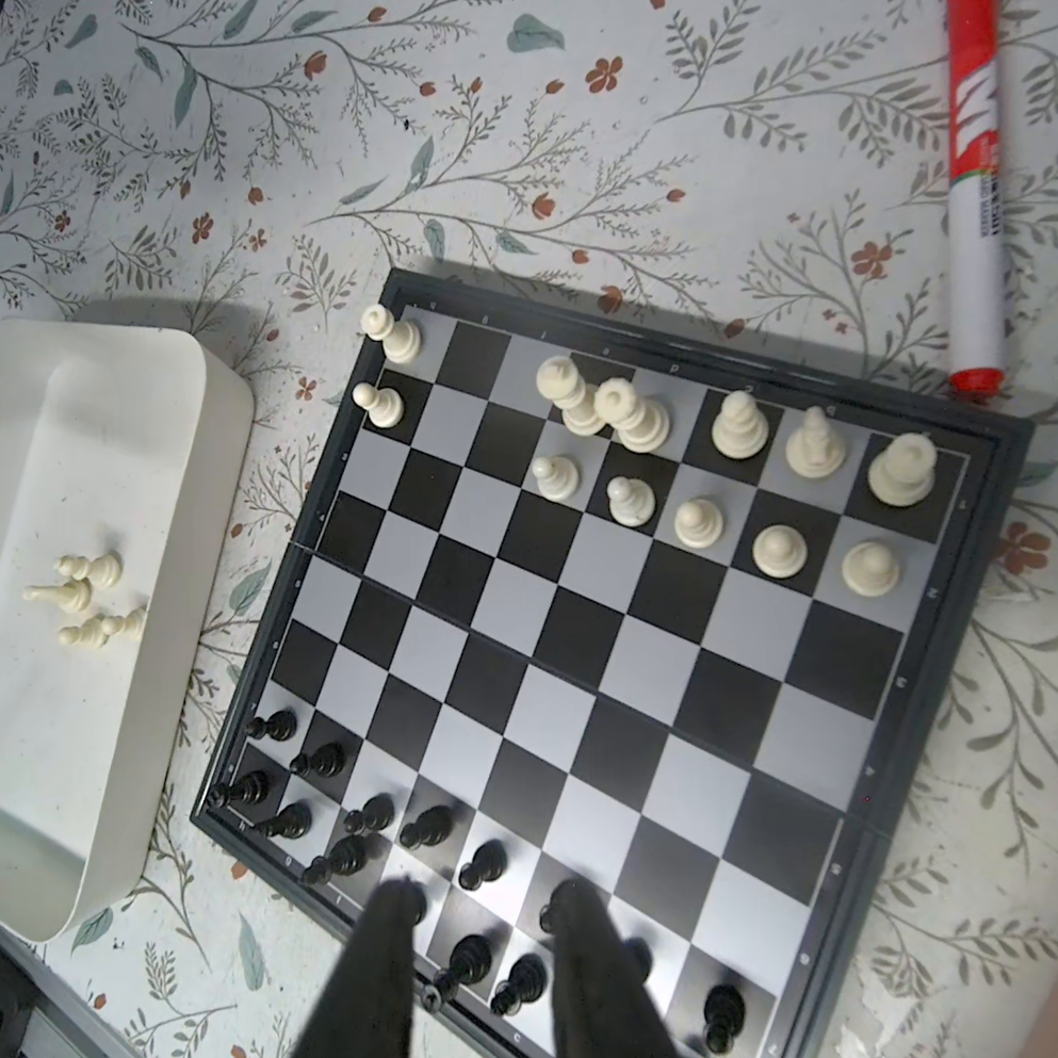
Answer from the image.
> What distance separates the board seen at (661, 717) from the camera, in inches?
The depth is 9.6 inches.
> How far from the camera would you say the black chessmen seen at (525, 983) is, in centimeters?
The camera is 24.1 centimeters from the black chessmen seen at (525, 983).
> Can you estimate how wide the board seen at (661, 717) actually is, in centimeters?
Something like 24.7 centimeters.
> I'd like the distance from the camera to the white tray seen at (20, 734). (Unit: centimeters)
It's about 40.1 centimeters away.
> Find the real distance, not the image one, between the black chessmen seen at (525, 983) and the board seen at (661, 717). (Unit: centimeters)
Around 9.5 centimeters, point to point.
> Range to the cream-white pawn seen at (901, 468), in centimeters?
The cream-white pawn seen at (901, 468) sits about 20.4 centimeters away.
